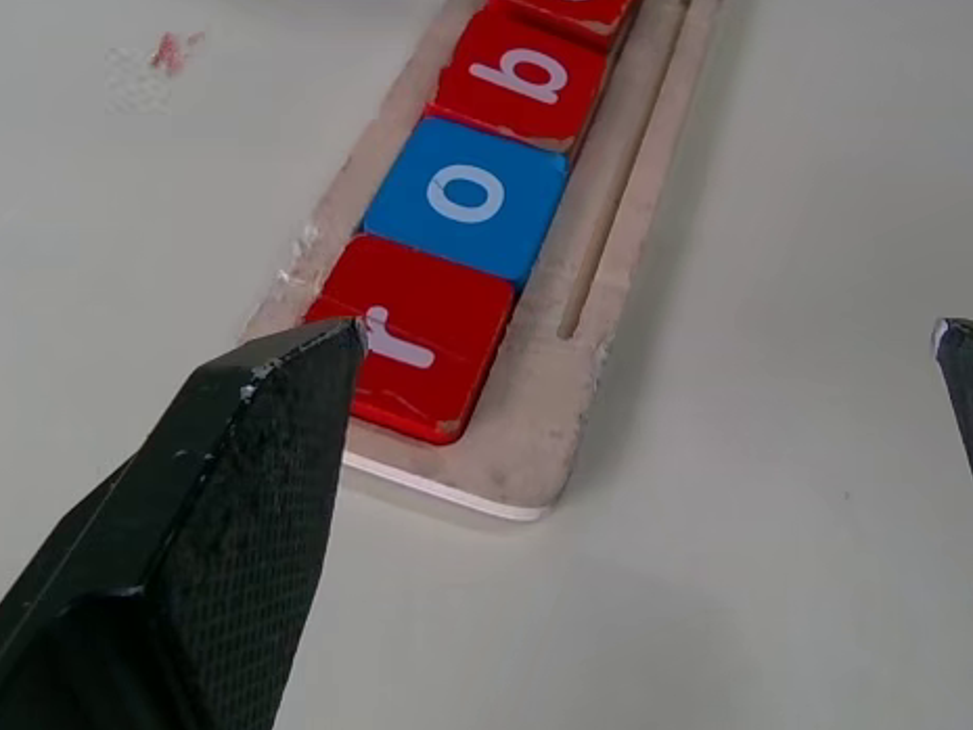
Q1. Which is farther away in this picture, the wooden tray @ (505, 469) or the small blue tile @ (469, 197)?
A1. The small blue tile is the more distant one.

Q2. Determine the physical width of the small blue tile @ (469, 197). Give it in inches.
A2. Roughly 1.2 inches.

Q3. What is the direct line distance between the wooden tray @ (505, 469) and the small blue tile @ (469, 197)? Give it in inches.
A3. roughly 2.0 inches

